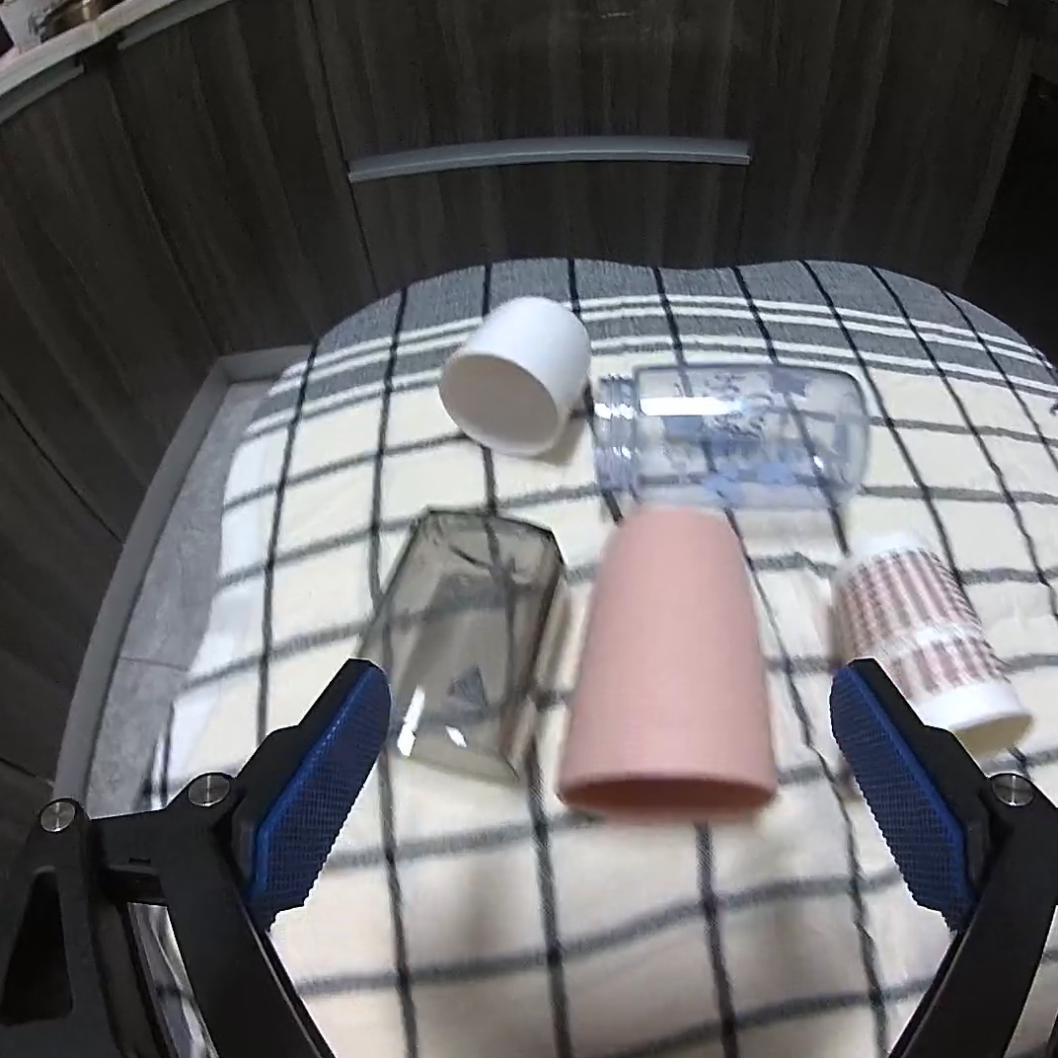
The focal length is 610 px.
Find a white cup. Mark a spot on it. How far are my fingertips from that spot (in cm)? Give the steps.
Where the fingertips would meet: at (608, 658), depth ≈ 13.1 cm
White cup: at (520, 372), depth ≈ 27.9 cm
Ahead = object depth - fingertip depth = 27.9 - 13.1 = 14.8 cm
Right of the fingertips ≈ -4.2 cm
Down from the fingertips ≈ -9.5 cm
Distance = √(ahead² + right² + down²) = √(14.8² + (-4.2)² + (-9.5)²) = 18.1 cm
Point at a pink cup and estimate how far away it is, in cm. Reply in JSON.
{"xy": [668, 728], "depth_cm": 16.8}
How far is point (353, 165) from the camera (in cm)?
74.8
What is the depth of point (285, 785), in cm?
7.0
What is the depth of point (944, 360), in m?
0.380
